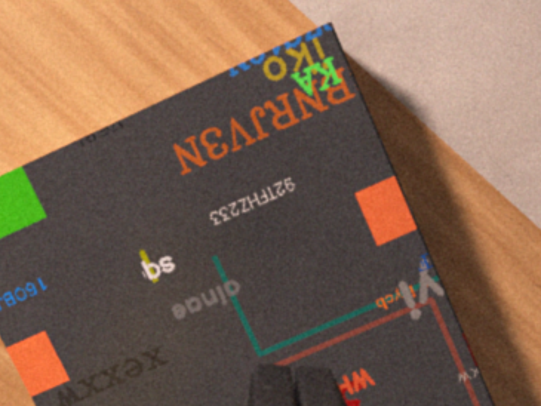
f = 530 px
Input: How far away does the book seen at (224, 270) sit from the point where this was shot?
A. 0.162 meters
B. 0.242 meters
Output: A
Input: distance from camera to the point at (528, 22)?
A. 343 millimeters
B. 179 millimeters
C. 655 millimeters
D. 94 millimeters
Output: B
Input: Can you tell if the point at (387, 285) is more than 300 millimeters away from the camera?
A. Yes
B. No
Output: B
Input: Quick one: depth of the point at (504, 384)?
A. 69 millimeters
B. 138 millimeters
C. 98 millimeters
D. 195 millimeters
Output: D
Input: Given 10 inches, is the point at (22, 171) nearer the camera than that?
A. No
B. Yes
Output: B
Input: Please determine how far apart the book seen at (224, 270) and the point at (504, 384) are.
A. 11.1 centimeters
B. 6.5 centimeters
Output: A
